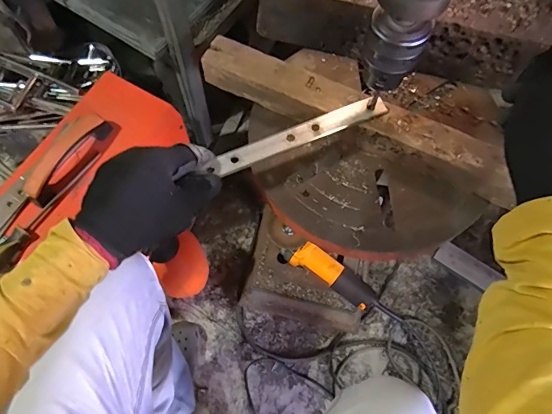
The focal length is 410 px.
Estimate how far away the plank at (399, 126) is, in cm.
48.7
